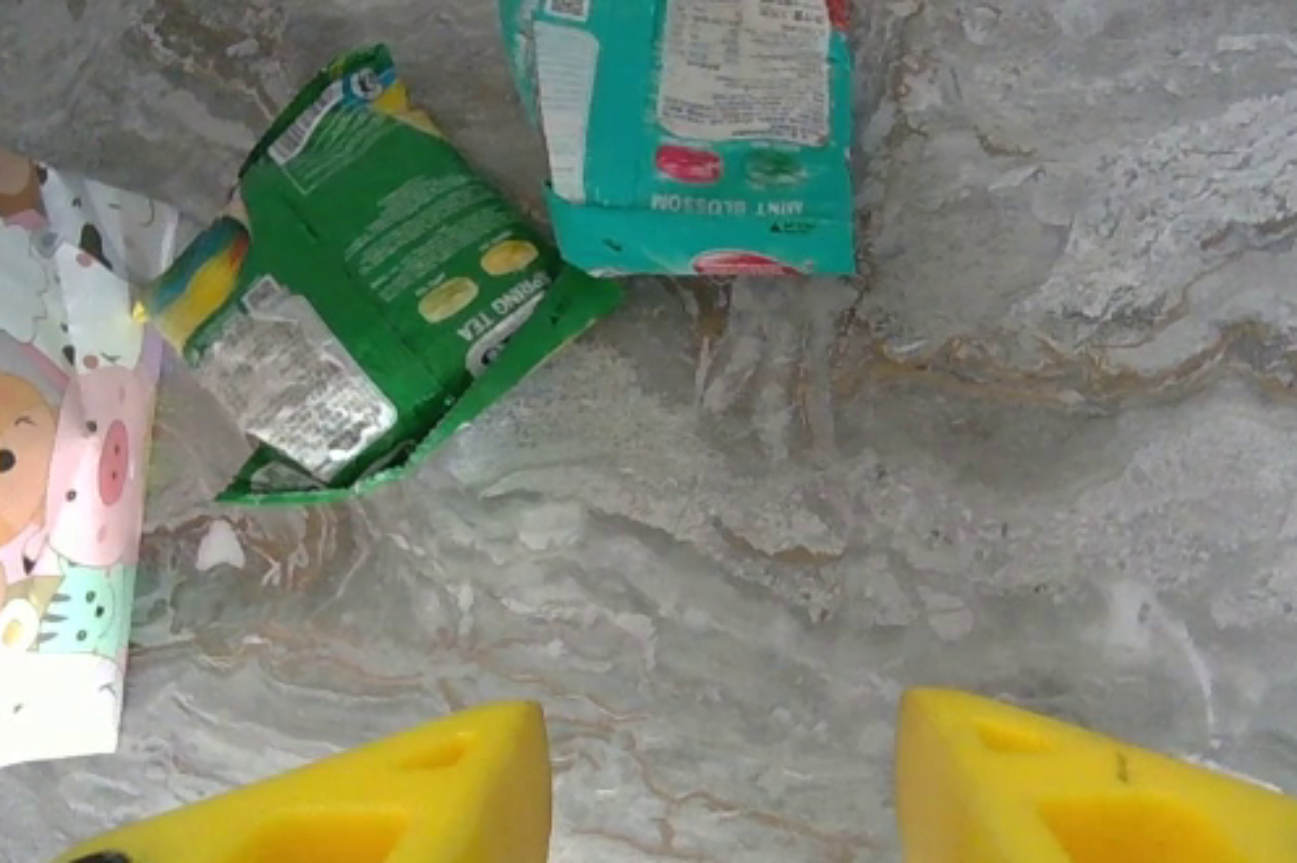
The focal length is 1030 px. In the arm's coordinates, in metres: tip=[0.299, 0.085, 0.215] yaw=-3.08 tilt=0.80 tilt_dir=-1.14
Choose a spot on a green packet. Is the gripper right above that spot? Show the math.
Green packet: at (370, 296)
Going straight down, the gripper lands at: (976, 687)
Gap right in the picture ≈ -0.166 m
Gap up in the picture ≈ 0.115 m
Picture right, in the arm's axes = (cos(yaw), sin(yaw)) = (cos(-3.08), sin(-3.08)) = (-0.998, -0.062)
Picture up, in the arm's axes = (-sin(yaw), cos(yaw)) = (0.062, -0.998)
Move = gap right × picture right + gap up × picture up = -0.166 × (-0.998, -0.062) + 0.115 × (0.062, -0.998) = (0.173, -0.104) m
Goal = tip + move = (0.299, 0.085) + (0.173, -0.104) = (0.472, -0.019) m
Distance to move = √(0.173² + (-0.104)²) = 0.202 m
Lined up (within 0.02 m)? 0.202 ≥ 0.02, so no
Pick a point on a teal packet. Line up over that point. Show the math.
Teal packet: at (675, 30)
Going straight down, the gripper lands at: (976, 687)
Gap right in the picture ≈ -0.065 m
Gap up in the picture ≈ 0.185 m
Picture right, in the arm's axes = (cos(yaw), sin(yaw)) = (cos(-3.08), sin(-3.08)) = (-0.998, -0.062)
Picture up, in the arm's axes = (-sin(yaw), cos(yaw)) = (0.062, -0.998)
Move = gap right × picture right + gap up × picture up = -0.065 × (-0.998, -0.062) + 0.185 × (0.062, -0.998) = (0.076, -0.181) m
Goal = tip + move = (0.299, 0.085) + (0.076, -0.181) = (0.375, -0.096) m
Distance to move = √(0.076² + (-0.181)²) = 0.196 m
Lined up to begin with (within 0.02 m)? 0.196 ≥ 0.02, so no
